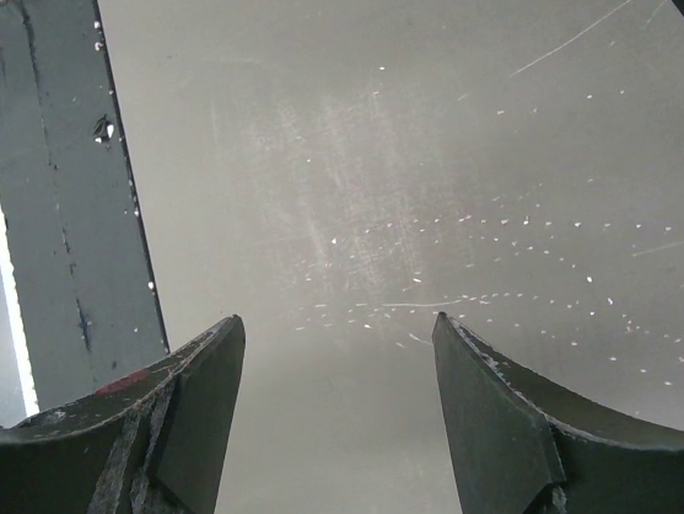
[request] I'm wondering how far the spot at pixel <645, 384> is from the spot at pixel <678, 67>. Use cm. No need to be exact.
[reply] ~17 cm.
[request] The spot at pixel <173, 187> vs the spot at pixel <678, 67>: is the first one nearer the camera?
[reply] No.
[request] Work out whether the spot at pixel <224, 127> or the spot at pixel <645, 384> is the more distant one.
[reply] The spot at pixel <224, 127>.
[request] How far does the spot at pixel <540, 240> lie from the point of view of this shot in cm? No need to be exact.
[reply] ~27 cm.
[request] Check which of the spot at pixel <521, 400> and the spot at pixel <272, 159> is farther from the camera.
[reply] The spot at pixel <272, 159>.
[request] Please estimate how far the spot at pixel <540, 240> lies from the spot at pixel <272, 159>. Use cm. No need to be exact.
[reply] ~17 cm.
